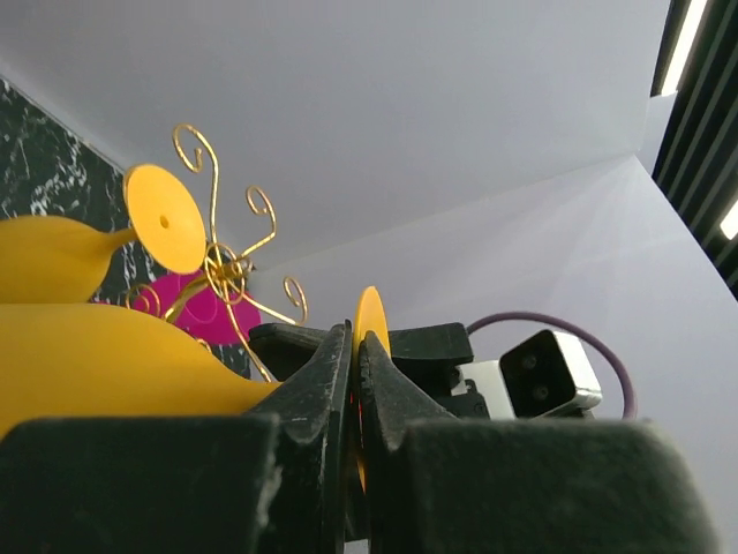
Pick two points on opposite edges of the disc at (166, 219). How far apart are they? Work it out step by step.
Physical size ≈ 7.6 cm
Endpoints: (141, 165), (191, 273)
Apparent size = √((191 − 141)² + (273 − 165)²) = 119 px
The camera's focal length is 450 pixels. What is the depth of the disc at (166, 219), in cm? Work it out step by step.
Distance from the camera = focal length × physical size ÷ apparent size = 450 × 7.6 ÷ 119 = 28.7 cm
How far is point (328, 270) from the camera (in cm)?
113.5
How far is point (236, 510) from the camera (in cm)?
3.1
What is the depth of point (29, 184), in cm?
60.6
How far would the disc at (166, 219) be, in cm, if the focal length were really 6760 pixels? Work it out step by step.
Distance from the camera = focal length × physical size ÷ apparent size = 6760 × 7.6 ÷ 119 = 431.7 cm
